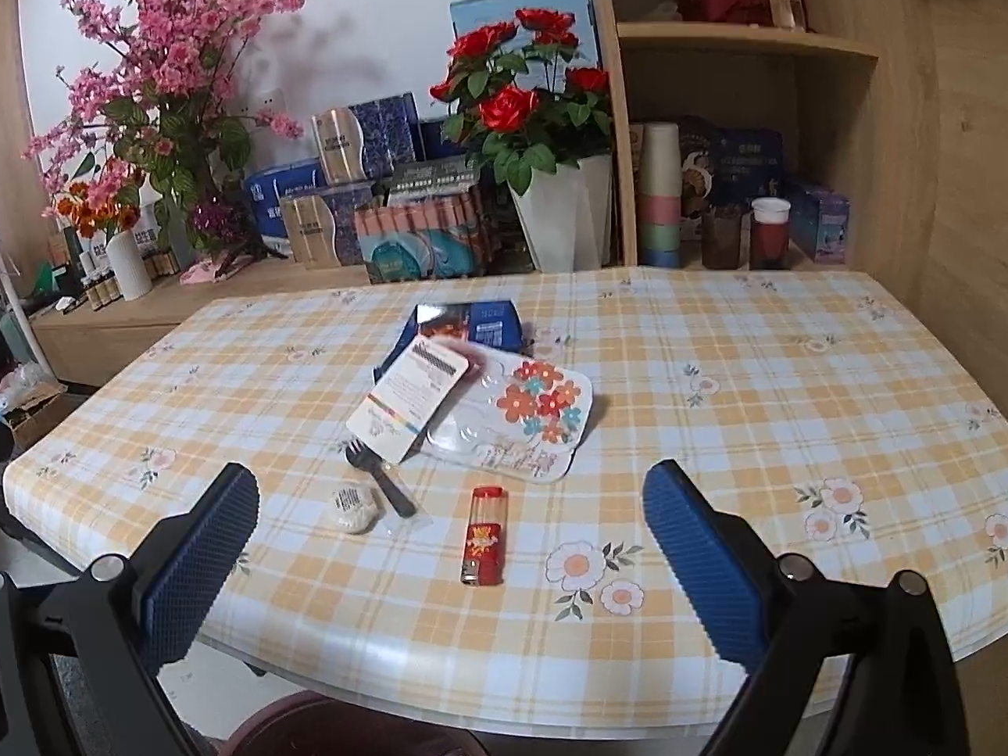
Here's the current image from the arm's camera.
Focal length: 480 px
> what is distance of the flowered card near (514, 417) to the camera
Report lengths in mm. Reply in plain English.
The distance from the camera to the flowered card near (514, 417) is 394 millimeters.
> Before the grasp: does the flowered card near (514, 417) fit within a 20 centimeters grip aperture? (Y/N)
Y
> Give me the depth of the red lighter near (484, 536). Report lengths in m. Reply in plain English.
Looking through the camera, the red lighter near (484, 536) is about 0.30 meters away.
